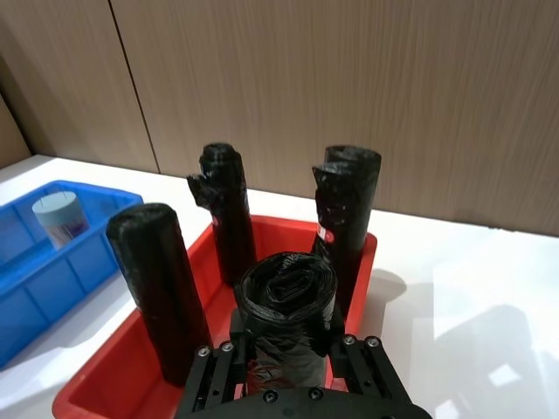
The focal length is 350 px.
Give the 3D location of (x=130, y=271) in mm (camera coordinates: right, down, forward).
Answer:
(-99, 42, 230)

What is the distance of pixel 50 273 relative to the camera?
1.136 ft

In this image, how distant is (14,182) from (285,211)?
56.2cm

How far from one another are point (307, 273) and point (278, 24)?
0.388 metres

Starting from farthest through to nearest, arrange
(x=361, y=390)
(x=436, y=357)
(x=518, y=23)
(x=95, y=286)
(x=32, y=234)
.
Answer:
(x=32, y=234) > (x=95, y=286) > (x=518, y=23) > (x=436, y=357) > (x=361, y=390)

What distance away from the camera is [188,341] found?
10.60 inches

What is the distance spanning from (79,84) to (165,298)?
0.567 meters

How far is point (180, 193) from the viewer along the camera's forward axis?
0.596 metres

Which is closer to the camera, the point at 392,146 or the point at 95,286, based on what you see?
the point at 95,286

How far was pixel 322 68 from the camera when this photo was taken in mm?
435

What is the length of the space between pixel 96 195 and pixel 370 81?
395 mm

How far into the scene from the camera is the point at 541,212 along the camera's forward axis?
1.352 feet

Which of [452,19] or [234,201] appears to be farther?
[452,19]

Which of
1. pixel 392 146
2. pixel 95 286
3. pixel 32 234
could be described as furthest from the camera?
pixel 32 234

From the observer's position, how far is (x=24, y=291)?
0.325 m

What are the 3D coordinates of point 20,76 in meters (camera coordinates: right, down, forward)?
(-0.517, -0.269, 0.685)

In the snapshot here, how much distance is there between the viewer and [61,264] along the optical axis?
0.355 m

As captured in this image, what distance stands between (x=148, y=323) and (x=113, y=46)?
1.622 feet

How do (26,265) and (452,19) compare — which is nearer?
(452,19)

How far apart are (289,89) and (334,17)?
104 mm

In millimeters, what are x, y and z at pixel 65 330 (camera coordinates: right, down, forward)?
(-223, 126, 357)

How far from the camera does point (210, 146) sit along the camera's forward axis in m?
0.321

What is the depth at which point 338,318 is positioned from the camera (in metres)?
0.145
